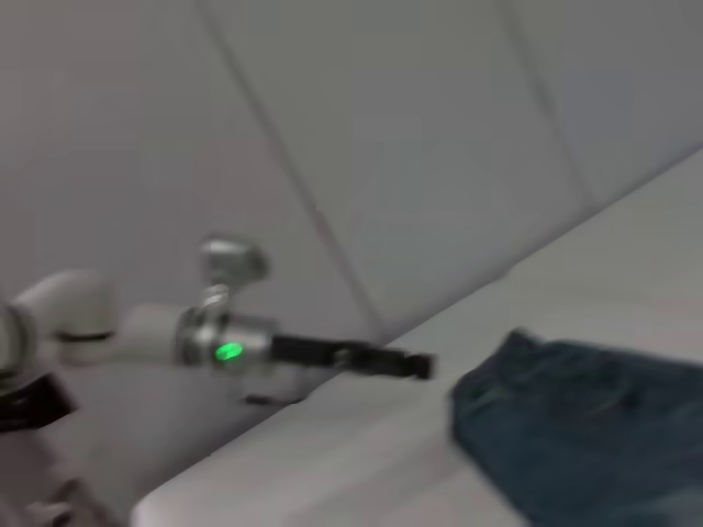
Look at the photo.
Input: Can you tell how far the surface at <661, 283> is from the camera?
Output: Roughly 70.9cm
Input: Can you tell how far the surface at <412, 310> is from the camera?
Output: Roughly 93.8cm
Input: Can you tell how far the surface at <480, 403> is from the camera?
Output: Roughly 63.3cm
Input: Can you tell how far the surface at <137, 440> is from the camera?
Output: Roughly 85.4cm
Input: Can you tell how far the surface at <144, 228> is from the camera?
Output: Roughly 80.1cm
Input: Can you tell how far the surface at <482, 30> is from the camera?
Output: Roughly 88.3cm
